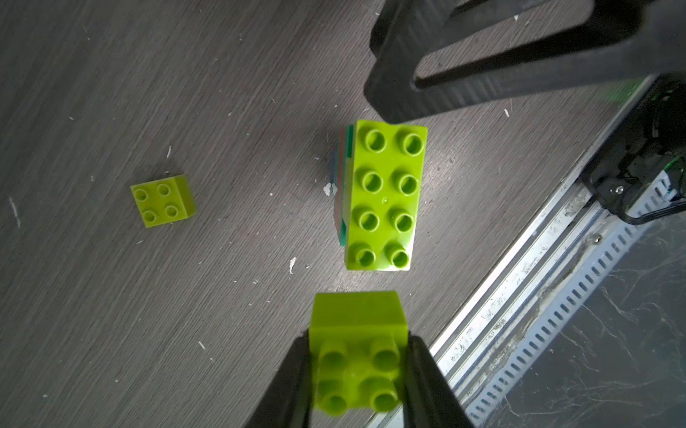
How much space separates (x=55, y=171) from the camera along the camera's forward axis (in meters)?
0.21

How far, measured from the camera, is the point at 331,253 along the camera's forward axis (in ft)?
0.82

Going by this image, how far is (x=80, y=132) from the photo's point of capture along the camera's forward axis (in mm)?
203

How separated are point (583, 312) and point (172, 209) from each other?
1.472ft

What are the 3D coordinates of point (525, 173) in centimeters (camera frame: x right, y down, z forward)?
(18.7, -3.9, 25.7)

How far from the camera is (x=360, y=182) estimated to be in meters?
0.11

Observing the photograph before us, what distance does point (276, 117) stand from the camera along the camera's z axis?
0.709 ft

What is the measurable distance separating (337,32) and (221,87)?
0.332ft

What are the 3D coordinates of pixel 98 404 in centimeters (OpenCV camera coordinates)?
(-22.7, 16.6, 25.5)

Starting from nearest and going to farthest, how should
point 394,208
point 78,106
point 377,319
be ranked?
point 377,319
point 394,208
point 78,106

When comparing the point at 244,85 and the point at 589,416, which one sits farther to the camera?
the point at 589,416

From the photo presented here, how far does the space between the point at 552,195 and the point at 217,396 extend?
0.40m

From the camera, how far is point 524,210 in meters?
0.27

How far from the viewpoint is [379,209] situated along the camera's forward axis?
0.11m

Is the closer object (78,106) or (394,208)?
(394,208)

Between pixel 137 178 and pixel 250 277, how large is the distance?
0.12 metres

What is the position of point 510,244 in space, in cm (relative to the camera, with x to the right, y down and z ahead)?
(18.1, 3.1, 27.4)

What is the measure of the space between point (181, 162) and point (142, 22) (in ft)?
0.31

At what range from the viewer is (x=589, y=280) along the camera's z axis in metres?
0.29

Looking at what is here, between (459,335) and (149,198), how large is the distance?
32.5cm

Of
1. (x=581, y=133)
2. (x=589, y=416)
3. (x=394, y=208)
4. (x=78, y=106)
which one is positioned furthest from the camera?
(x=589, y=416)

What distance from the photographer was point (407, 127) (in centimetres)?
10.7

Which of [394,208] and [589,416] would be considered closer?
[394,208]
